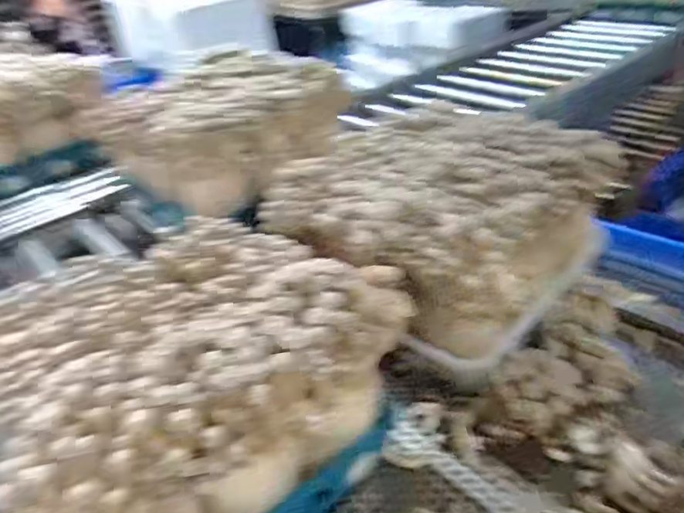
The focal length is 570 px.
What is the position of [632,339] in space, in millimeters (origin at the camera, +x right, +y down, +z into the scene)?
(503, 144, 980)

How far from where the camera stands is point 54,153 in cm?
180.8

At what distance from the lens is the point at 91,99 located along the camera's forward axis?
174.6 centimetres

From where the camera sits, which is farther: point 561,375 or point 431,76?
point 431,76

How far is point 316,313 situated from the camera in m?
0.67

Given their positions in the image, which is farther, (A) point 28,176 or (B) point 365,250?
(A) point 28,176

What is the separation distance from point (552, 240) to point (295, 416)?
1.791 feet

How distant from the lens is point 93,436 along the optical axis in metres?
0.51

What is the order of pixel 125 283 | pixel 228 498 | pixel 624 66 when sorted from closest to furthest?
pixel 228 498 < pixel 125 283 < pixel 624 66

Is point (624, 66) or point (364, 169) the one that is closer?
point (364, 169)

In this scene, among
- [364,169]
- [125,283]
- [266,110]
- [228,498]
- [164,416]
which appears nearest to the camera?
[164,416]

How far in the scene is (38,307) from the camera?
0.75 meters

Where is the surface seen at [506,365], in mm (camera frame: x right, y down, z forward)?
(247, 163, 849)

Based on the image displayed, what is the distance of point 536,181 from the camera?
0.88 meters

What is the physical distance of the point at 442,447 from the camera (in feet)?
2.77

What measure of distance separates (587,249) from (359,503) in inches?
23.63

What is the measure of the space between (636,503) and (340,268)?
18.97 inches

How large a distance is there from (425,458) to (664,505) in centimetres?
30.1

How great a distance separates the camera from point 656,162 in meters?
2.51

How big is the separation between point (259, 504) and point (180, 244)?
405 mm

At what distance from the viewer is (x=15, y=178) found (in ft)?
5.94

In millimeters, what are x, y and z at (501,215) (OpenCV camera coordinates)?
(232, -60, 825)

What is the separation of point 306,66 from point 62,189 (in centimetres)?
97.2
